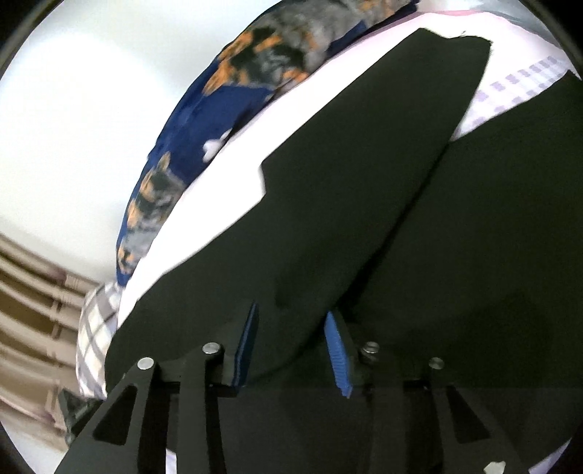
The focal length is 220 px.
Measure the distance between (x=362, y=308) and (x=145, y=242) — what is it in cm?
54.3

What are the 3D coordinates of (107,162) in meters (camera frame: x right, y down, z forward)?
(-0.542, -0.238, 0.457)

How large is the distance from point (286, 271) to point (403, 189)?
0.277ft

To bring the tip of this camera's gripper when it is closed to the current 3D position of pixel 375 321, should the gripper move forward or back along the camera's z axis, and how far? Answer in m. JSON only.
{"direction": "back", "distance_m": 0.030}

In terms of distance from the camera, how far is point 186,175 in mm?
374

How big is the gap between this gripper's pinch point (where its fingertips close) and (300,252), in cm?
3.2

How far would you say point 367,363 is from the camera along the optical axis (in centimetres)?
6.6

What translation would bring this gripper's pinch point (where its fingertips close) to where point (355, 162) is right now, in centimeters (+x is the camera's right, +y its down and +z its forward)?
(3.9, -8.9, 0.6)

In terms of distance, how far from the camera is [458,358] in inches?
2.68

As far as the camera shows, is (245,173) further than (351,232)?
Yes

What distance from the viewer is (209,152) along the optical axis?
34.8 cm

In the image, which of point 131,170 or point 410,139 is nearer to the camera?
point 410,139

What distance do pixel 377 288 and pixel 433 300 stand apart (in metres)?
0.030

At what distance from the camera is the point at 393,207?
0.115 meters

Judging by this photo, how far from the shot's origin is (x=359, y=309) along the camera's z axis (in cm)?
10.7

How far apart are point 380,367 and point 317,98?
0.899 feet

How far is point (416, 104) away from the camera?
0.120 m

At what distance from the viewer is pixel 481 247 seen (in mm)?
79

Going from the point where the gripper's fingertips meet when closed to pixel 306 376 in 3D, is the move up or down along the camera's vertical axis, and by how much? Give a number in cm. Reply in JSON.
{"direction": "down", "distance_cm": 3.4}

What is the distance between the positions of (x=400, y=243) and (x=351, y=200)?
0.131ft

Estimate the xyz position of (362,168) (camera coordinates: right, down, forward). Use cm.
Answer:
(4.4, -4.8, 13.1)

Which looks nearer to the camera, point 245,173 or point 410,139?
point 410,139

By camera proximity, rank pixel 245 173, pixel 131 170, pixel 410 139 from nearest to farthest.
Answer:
1. pixel 410 139
2. pixel 245 173
3. pixel 131 170

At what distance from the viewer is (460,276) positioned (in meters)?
0.082

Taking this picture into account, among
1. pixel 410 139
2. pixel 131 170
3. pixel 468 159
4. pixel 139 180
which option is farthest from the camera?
pixel 131 170

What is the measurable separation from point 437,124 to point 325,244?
4.42 inches

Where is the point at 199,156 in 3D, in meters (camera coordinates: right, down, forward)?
(-0.164, -0.153, 0.348)
